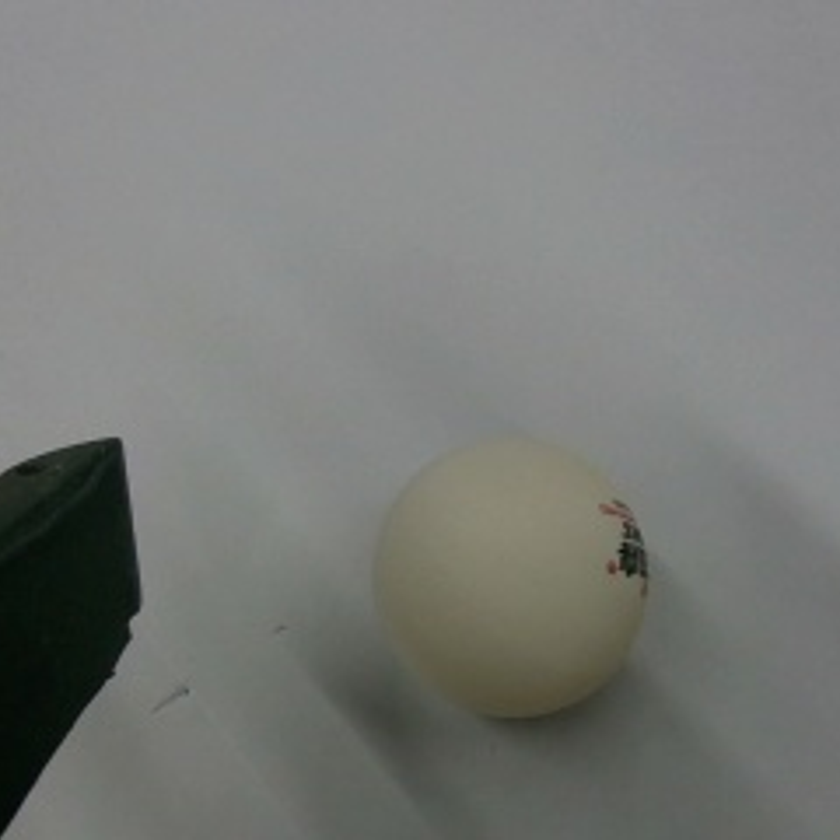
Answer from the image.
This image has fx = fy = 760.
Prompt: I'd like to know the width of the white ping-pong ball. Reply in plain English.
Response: The estimated width of the white ping-pong ball is 3.6cm.

